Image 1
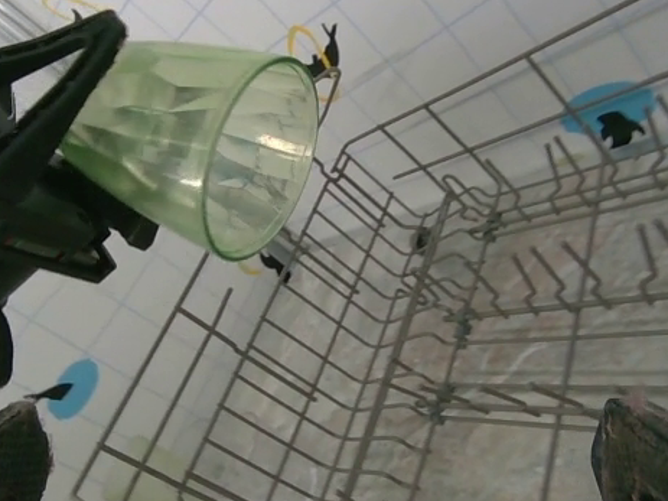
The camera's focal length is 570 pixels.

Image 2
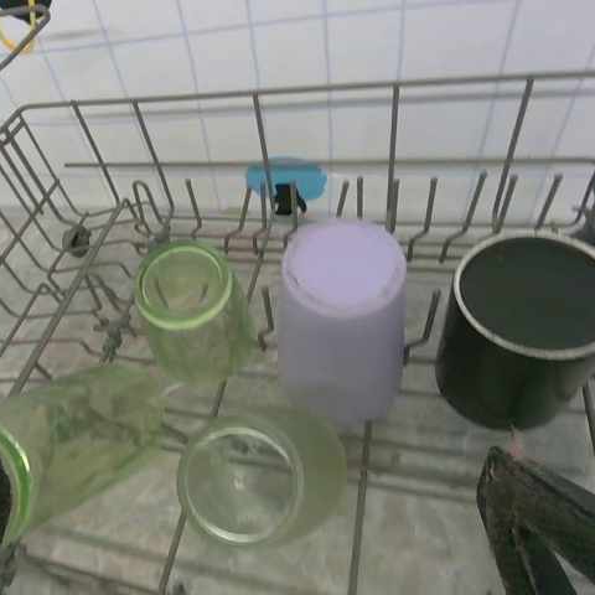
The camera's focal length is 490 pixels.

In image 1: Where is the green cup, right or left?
left
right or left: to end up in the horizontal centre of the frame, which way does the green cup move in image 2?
right
